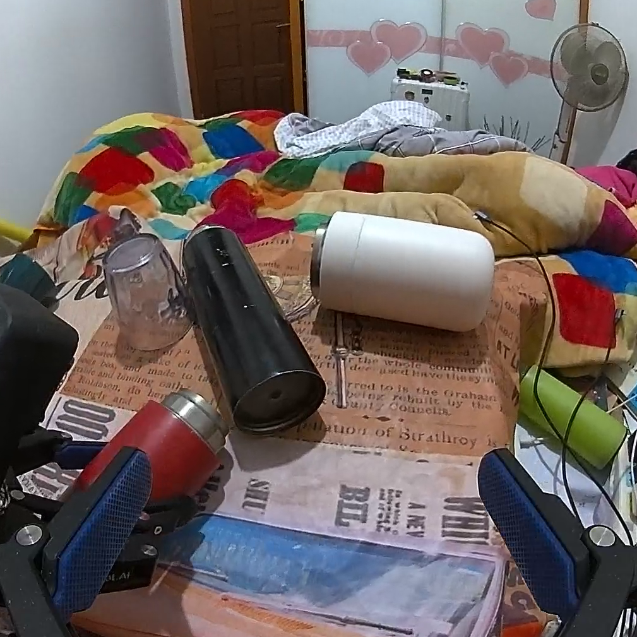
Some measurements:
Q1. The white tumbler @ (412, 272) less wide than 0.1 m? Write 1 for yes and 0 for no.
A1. 1

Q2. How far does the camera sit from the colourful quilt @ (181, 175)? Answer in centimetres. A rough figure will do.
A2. 81

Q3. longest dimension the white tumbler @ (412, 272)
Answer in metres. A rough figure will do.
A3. 0.14

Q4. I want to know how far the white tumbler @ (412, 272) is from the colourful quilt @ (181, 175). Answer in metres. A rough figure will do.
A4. 0.74

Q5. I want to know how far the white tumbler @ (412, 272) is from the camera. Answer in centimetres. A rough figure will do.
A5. 27

